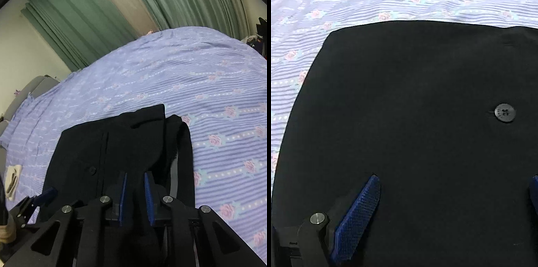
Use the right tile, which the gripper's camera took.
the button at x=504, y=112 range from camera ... 15.0 centimeters
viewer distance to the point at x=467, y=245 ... 11.2 centimeters
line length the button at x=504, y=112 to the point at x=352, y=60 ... 15.7 centimeters
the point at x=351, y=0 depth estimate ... 32.2 centimeters
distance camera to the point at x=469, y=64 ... 17.6 centimeters
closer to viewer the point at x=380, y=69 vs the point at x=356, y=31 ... the point at x=380, y=69
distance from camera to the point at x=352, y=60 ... 21.0 centimeters
